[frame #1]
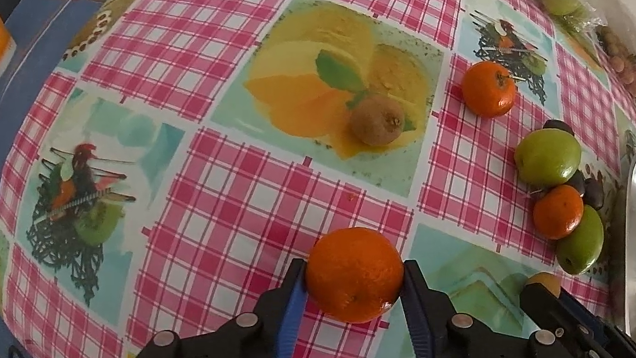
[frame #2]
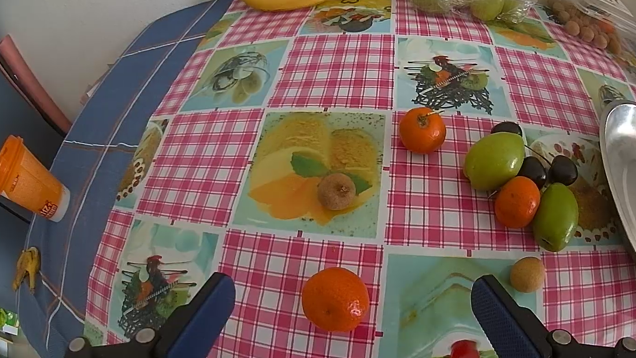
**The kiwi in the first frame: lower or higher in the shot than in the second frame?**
higher

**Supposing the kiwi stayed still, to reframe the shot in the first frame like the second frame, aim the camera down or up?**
up

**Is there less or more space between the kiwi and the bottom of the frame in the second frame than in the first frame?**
less

